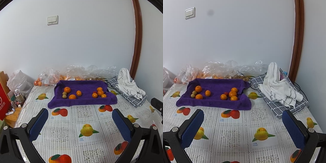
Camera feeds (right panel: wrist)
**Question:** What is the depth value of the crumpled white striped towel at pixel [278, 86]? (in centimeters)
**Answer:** 42.8

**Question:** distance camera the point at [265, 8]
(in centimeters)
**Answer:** 47.0

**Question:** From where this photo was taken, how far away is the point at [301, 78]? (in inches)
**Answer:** 23.3

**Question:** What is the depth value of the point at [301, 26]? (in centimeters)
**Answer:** 47.6

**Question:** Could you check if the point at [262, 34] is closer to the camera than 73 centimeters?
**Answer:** Yep

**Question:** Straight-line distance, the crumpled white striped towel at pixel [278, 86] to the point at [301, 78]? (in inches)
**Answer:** 12.4

